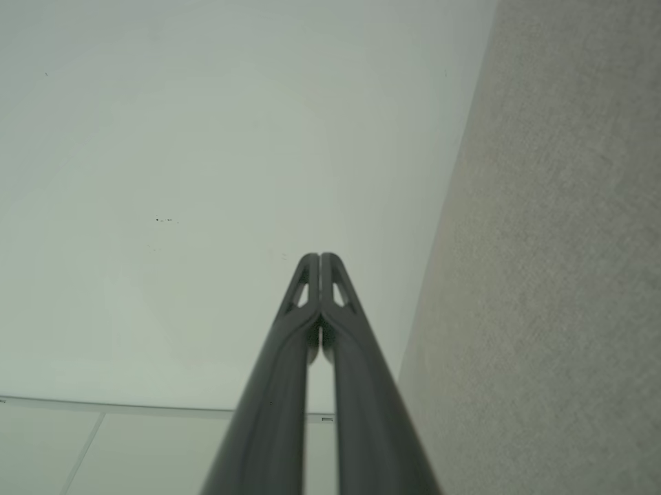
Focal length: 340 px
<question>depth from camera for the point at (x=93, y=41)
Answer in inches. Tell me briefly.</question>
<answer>17.7 inches.</answer>
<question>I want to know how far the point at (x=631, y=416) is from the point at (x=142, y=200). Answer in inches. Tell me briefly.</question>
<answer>Straight line: 24.5 inches.</answer>
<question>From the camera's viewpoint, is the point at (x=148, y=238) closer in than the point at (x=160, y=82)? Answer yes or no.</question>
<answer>no</answer>
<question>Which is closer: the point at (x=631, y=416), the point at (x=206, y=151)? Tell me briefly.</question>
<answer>The point at (x=631, y=416), by the look of it.</answer>
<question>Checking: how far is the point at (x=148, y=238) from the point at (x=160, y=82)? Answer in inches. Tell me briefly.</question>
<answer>I'd say 10.3 inches.</answer>
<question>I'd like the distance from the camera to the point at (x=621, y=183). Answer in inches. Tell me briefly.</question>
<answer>The point at (x=621, y=183) sits about 5.9 inches away.</answer>
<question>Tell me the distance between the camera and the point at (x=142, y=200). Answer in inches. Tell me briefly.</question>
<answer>Roughly 21.6 inches.</answer>
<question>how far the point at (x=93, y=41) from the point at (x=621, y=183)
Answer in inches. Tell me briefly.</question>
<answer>It comes to 24.3 inches.</answer>
